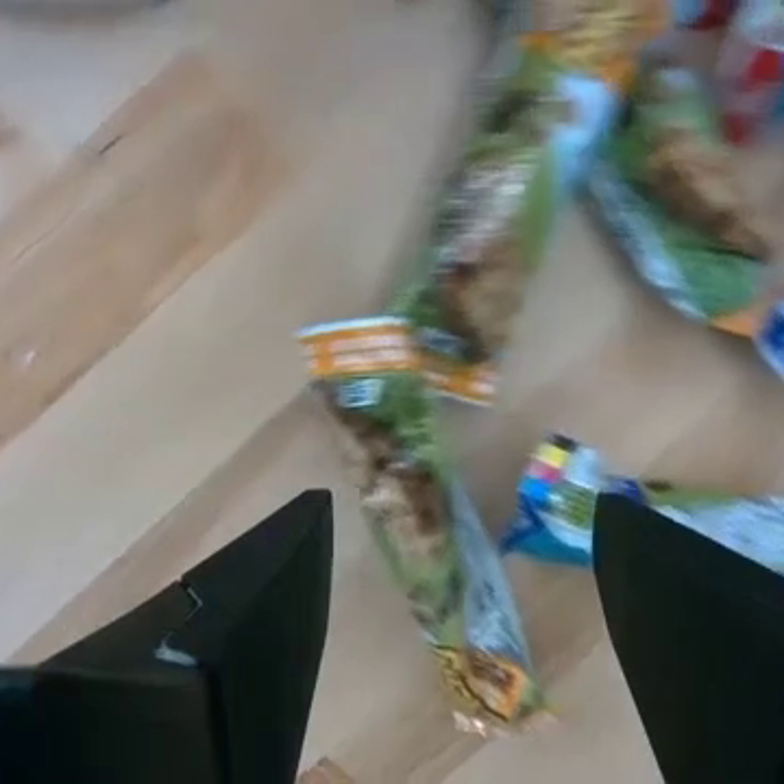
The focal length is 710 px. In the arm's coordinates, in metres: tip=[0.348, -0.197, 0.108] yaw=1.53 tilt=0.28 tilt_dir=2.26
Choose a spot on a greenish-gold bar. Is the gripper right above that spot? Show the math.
Greenish-gold bar: pixel (427, 543)
Going straight down, the gripper lands at: (382, 427)
Offset right in the image ≈ 0.011 m
Offset up in the image ≈ -0.032 m
Image right, in the arm's axes = (cos(yaw), sin(yaw)) = (cos(1.53), sin(1.53)) = (0.041, 0.999)
Image up, in the arm's axes = (-sin(yaw), cos(yaw)) = (-0.999, 0.041)
Move = offset right × image right + offset up × image up = 0.011 × (0.041, 0.999) + (-0.032) × (-0.999, 0.041) = (0.032, 0.010) m
Goal = tip + move = (0.348, -0.197) + (0.032, 0.010) = (0.380, -0.187) m
Distance to move = √(0.032² + 0.010²) = 0.034 m
Lined up (within 0.02 m)? 0.034 ≥ 0.02, so no
